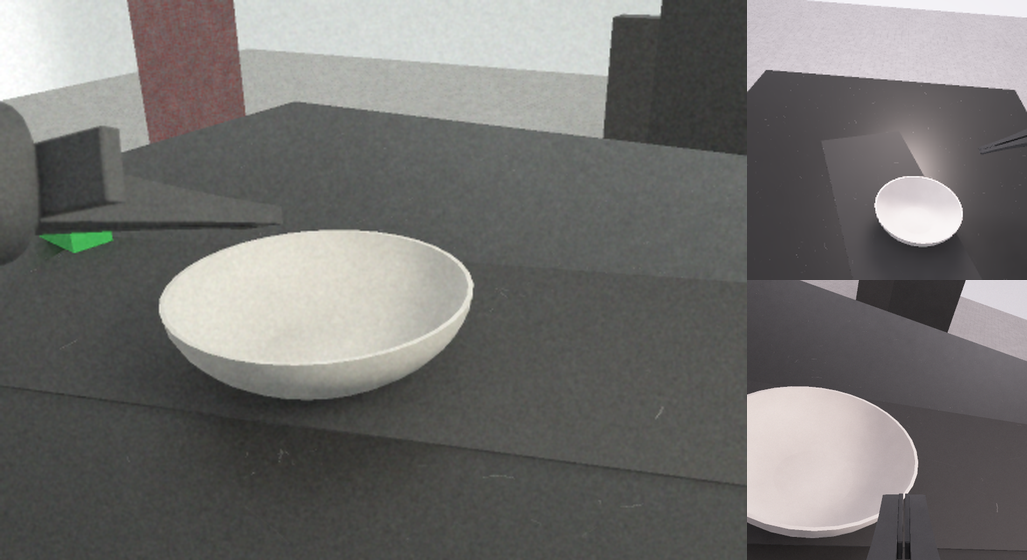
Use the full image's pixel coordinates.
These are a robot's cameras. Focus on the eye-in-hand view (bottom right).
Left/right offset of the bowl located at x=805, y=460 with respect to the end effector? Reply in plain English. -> The left/right gap between the gripper fingers and the bowl located at x=805, y=460 measures 4.2 inches left.
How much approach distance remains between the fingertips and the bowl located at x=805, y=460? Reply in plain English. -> The remaining forward travel before the fingers are even with the bowl located at x=805, y=460 is 7.7 inches.
